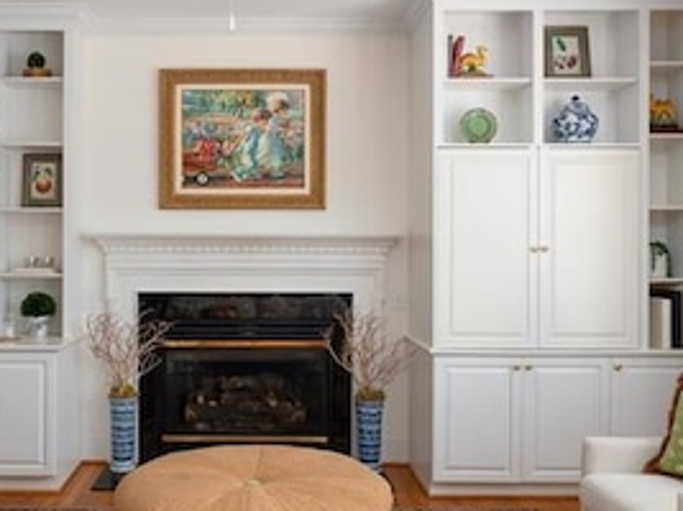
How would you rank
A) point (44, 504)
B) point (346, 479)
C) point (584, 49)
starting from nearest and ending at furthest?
point (346, 479), point (44, 504), point (584, 49)

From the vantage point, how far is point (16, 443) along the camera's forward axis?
3.66 meters

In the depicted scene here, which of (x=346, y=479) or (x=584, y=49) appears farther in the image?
(x=584, y=49)

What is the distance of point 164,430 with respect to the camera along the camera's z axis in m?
4.26

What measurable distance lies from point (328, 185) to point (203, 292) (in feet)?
3.28

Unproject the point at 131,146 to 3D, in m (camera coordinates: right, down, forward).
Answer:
(-1.30, -0.67, 4.25)

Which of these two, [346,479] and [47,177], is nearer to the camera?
[346,479]

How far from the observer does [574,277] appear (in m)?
3.97

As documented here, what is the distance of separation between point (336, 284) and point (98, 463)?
1794mm

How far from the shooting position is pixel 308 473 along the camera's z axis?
2.69 m

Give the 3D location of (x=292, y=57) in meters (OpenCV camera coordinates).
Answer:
(-0.32, -1.20, 4.33)

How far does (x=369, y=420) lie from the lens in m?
4.11

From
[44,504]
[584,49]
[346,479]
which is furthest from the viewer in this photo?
[584,49]

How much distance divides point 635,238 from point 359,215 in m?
1.50

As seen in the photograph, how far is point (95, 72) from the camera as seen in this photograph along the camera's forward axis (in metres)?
4.20

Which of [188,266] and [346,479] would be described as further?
[188,266]

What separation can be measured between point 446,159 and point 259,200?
3.76ft

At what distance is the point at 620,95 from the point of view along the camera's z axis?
4.26m

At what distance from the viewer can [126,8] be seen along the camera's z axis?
159 inches

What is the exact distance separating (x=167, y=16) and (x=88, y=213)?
1.28 m

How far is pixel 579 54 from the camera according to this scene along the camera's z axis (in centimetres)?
419

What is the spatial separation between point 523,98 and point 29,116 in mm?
2893

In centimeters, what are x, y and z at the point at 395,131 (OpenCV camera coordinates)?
(29, -76, 442)
